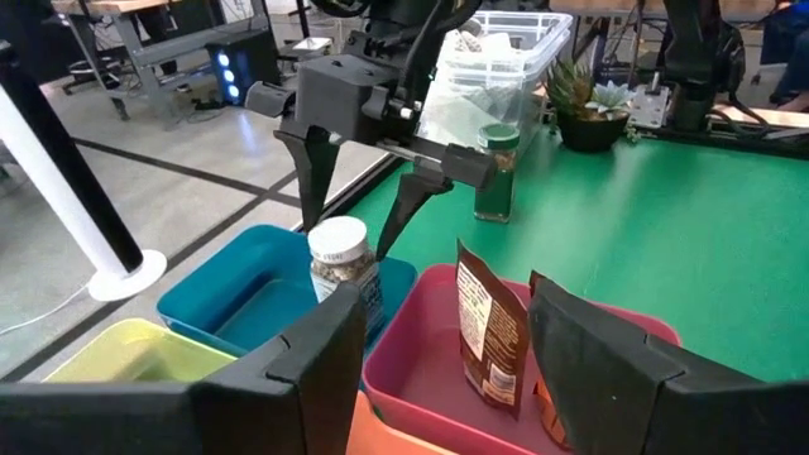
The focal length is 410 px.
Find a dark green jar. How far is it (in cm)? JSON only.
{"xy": [498, 134], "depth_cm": 43.4}
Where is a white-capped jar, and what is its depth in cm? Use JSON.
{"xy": [344, 258], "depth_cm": 29.9}
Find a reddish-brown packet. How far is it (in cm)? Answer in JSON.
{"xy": [496, 340], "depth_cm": 25.8}
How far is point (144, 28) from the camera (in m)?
2.884
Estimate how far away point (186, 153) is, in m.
2.635
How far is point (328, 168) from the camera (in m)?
0.312
